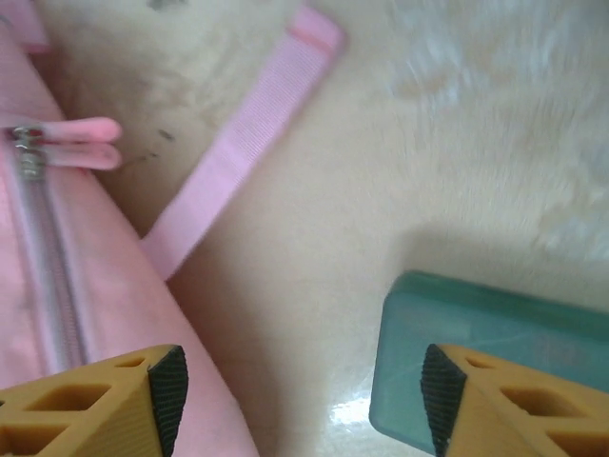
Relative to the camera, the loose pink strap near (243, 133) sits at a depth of 187 mm.
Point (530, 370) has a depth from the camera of 75 mm.
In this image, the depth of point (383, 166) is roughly 160 mm.
